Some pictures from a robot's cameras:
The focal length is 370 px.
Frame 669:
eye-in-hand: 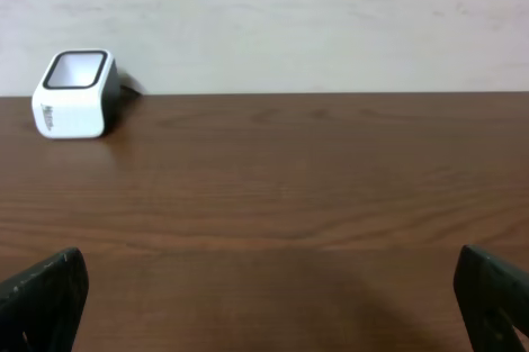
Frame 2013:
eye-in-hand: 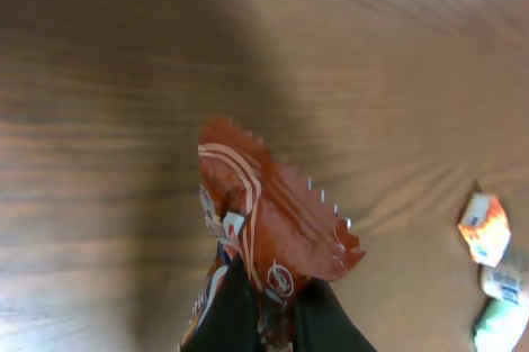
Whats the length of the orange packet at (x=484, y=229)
~3.3 in
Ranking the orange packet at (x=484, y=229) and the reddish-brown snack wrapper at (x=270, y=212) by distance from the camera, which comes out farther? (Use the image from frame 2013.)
The orange packet
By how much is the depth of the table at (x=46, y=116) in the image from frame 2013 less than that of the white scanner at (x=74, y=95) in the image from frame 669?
11.3 in
